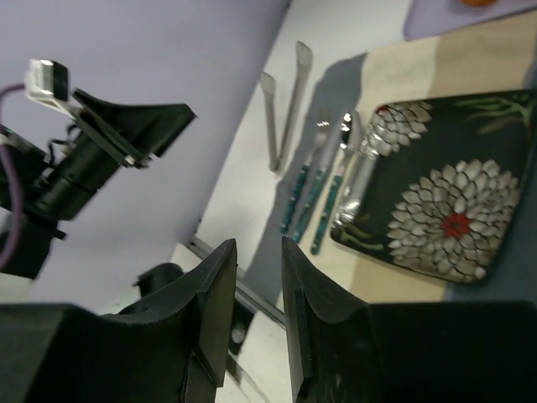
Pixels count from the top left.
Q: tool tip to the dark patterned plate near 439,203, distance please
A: Around 0.267 metres.
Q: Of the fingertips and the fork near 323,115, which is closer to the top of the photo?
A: The fork near 323,115.
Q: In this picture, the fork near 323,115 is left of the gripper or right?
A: Right.
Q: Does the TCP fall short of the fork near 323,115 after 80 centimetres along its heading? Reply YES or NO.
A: NO.
